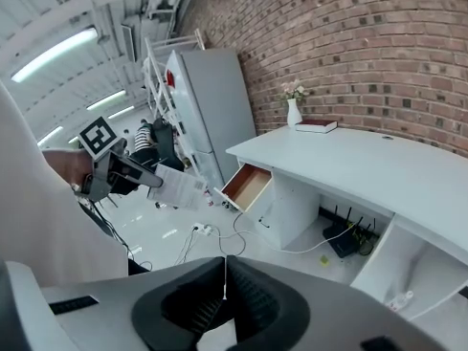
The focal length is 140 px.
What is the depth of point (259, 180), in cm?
97.2
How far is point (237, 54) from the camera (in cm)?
118.0
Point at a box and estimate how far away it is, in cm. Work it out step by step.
Location: (179, 187)
Edge pixels: (171, 205), (182, 172)
Apparent span = √((182 - 171)² + (205 - 172)²) = 35 px
Actual span ≈ 8.5 cm
Depth = focal length · actual span / apparent span = 140 · 8.5 / 35 = 34.0 cm
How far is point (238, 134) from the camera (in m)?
1.39
